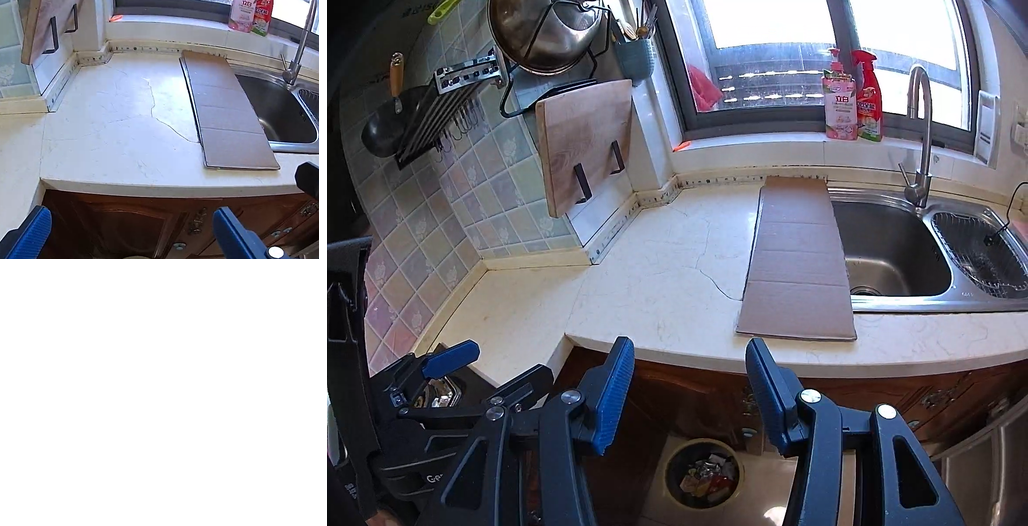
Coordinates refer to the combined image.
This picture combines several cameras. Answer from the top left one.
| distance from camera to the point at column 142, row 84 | 57.5 centimetres |
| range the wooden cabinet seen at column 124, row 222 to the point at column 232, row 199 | 26.1 centimetres |
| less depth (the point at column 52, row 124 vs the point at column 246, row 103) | the point at column 52, row 124 |
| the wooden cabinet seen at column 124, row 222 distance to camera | 47.8 centimetres |
